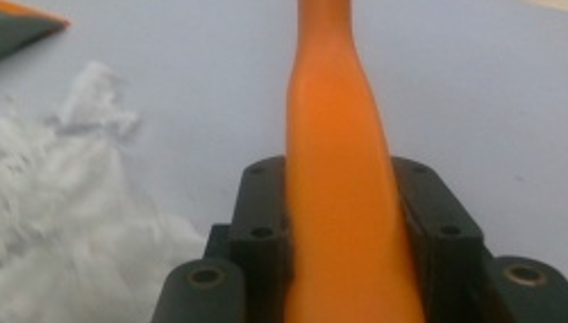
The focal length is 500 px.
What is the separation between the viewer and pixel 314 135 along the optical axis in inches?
3.54

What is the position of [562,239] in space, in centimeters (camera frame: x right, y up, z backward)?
(10.1, -2.8, -17.7)

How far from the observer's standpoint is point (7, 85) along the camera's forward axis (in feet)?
0.782

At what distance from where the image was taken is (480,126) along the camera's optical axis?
22.5 centimetres

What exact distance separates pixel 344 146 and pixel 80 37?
23.2 cm

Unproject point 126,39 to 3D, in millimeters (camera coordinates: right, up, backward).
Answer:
(-87, 67, -273)

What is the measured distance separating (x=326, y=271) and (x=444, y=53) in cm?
22.4

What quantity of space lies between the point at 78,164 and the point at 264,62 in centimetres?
10.9

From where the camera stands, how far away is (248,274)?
77 mm

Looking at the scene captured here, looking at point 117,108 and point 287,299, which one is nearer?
point 287,299

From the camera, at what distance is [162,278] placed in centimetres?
16.0

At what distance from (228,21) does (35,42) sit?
0.106 metres

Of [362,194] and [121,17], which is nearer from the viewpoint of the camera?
[362,194]

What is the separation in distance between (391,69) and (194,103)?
0.104 m

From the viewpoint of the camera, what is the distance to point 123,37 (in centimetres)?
27.6

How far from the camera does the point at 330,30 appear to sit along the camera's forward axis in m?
0.099

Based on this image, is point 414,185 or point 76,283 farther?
point 76,283

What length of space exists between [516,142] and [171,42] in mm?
183

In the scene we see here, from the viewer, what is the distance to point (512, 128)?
0.225 metres

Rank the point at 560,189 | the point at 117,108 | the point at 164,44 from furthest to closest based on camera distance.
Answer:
the point at 164,44
the point at 117,108
the point at 560,189

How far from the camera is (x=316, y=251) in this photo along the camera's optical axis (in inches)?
3.19

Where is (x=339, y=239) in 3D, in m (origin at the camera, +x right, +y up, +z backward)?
(0.009, -0.013, -0.082)

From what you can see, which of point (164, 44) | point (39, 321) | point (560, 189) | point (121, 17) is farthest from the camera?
point (121, 17)
